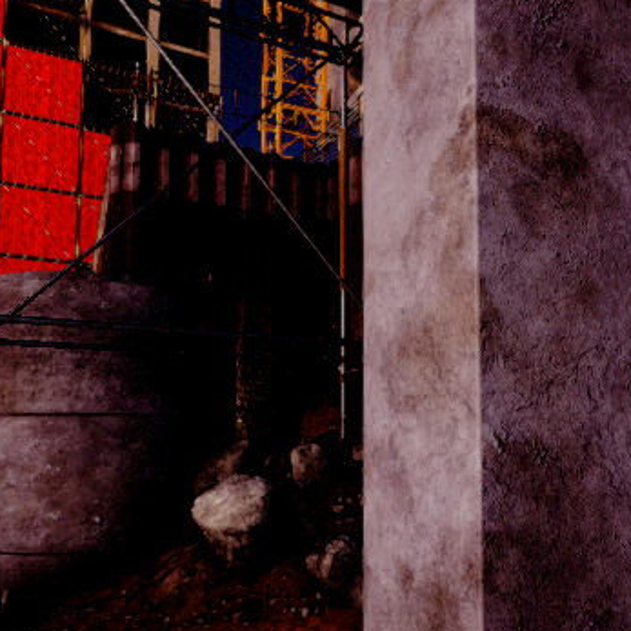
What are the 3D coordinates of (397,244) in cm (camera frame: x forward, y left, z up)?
(178, -26, 20)

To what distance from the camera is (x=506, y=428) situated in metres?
1.37

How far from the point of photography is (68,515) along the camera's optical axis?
6.31 meters

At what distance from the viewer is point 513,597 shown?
4.25 ft

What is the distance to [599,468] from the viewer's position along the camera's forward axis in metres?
1.46

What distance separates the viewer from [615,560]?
1.43 meters

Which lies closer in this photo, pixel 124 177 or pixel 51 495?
pixel 51 495

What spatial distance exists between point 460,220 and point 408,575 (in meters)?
0.98

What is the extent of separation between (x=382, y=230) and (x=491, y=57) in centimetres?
57

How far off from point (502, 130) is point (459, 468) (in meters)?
0.86

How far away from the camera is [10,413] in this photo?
6713 mm

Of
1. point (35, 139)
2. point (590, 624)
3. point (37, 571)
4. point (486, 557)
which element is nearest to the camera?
point (486, 557)

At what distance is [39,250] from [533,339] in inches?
1442

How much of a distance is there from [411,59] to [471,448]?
116 centimetres

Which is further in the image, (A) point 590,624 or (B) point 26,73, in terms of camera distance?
(B) point 26,73

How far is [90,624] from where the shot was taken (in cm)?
473

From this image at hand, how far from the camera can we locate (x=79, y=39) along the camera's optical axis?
41.4 metres

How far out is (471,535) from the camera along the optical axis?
131 cm

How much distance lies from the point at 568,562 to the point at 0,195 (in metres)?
37.9

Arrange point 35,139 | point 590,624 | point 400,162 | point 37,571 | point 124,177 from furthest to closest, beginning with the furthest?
point 35,139 → point 124,177 → point 37,571 → point 400,162 → point 590,624

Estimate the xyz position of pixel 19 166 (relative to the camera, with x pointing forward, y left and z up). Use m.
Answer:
(34.81, 16.18, 7.96)

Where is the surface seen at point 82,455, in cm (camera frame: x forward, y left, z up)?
(645, 251, -157)

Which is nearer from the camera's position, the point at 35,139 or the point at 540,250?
the point at 540,250
